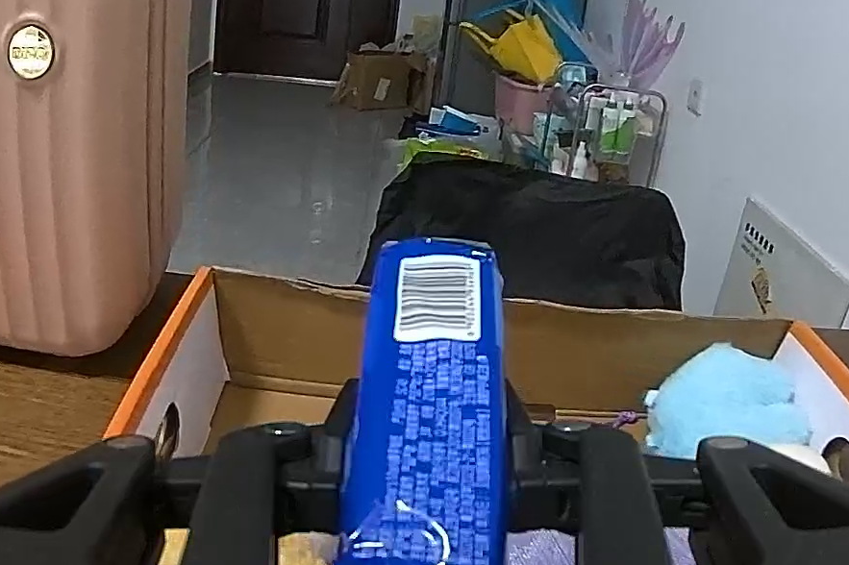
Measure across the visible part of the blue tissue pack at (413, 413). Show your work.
Physical span ≈ 2.4 cm
Edge pixels: (354, 409), (506, 420)
Span in pixels = sqrt((506 - 354)^2 + (420 - 409)^2) = 152 px
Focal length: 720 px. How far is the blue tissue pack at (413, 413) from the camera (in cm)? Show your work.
Distance from the camera = focal length * physical span / span in pixels = 720 * 2.4 / 152 = 11.4 cm
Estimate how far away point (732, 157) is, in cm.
151.1
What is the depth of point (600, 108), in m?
1.845
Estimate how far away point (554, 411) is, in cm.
38.4
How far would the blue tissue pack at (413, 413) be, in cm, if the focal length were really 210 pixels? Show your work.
Distance from the camera = focal length * physical span / span in pixels = 210 * 2.4 / 152 = 3.3 cm
